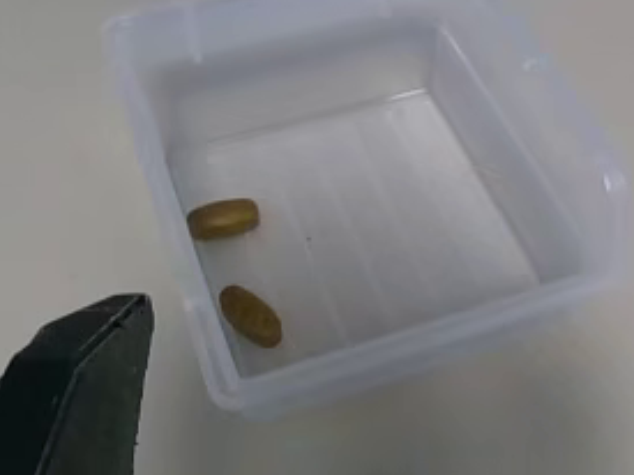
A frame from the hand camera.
The estimated depth of the spot at pixel <436, 402> from the camera is 22 centimeters.
The spot at pixel <197, 397> is at a depth of 22 centimeters.
Measured from the camera, the spot at pixel <416, 319> is 23 centimeters away.
The segment joining the spot at pixel <416, 319> and the spot at pixel <436, 402> has a length of 2 centimeters.
The camera's distance to the spot at pixel <545, 201> comes out to 24 centimeters.
In the real scene, the spot at pixel <180, 61> and the spot at pixel <545, 201> are separated by 11 centimeters, point to point.
From where the picture was taken, the spot at pixel <26, 416> is about 9 centimeters away.
